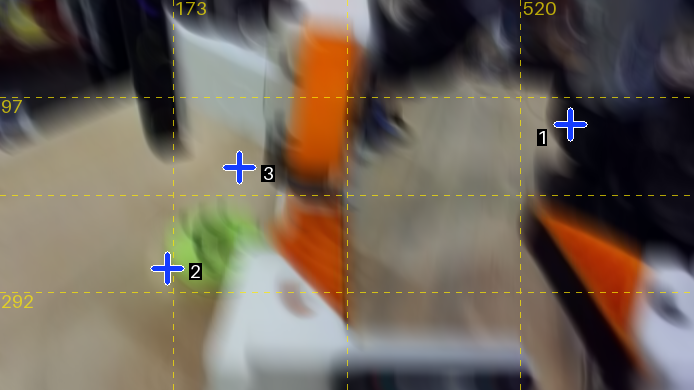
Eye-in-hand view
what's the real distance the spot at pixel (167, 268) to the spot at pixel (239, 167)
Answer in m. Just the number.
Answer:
0.187
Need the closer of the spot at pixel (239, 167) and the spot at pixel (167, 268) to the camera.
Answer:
spot at pixel (167, 268)
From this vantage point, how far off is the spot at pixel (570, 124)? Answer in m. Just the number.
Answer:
0.420
